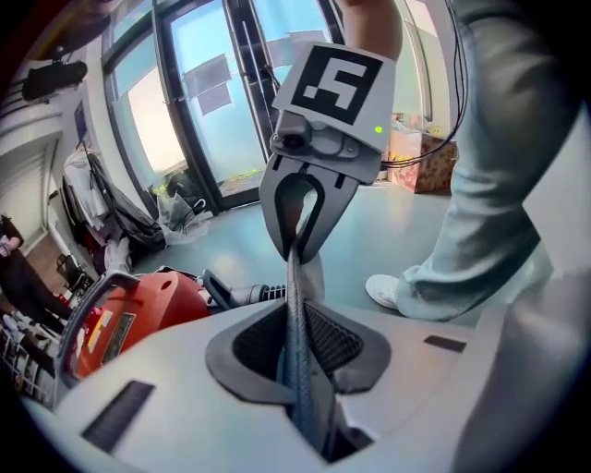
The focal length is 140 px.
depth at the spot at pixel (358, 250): 677 millimetres
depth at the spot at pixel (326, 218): 124 millimetres
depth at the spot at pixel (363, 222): 851 millimetres
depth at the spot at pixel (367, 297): 483 millimetres
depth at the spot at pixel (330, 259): 689 millimetres
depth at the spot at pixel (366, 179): 106 millimetres
